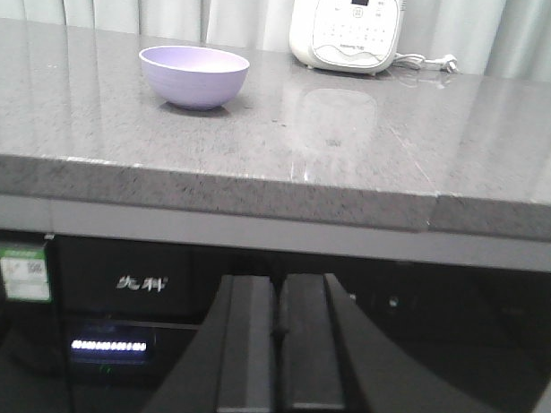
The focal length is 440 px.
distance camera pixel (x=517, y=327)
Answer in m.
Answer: It's about 0.533 metres away.
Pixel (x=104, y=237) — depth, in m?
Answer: 0.453 metres or so.
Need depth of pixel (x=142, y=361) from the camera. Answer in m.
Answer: It's about 0.537 metres away.
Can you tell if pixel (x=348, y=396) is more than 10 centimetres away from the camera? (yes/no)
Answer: no
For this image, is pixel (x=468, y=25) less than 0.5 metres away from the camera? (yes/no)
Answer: no
